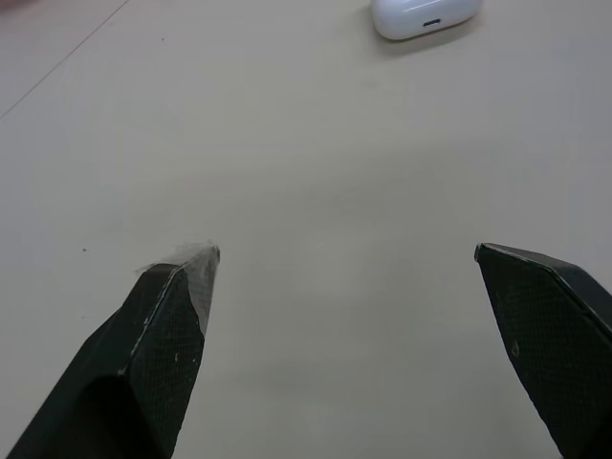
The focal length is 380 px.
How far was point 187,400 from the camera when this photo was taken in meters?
0.077

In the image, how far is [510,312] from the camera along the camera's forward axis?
0.277ft

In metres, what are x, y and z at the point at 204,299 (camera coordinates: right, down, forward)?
(-0.024, 0.015, 0.089)

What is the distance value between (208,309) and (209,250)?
1.5 cm

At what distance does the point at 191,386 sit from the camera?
0.260ft

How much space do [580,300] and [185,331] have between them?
0.073 metres

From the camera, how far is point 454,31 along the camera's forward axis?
19.0 centimetres

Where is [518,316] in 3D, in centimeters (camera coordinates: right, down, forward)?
(4.6, 1.8, 8.1)

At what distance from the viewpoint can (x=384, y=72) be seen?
0.195 meters

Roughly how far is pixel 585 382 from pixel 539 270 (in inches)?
0.83

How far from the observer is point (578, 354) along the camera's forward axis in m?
0.064

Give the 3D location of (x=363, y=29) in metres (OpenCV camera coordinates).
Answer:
(0.034, -0.118, 0.214)

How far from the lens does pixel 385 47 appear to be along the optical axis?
7.95 inches

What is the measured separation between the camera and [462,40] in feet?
0.610

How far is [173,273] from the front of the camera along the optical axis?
0.074 m
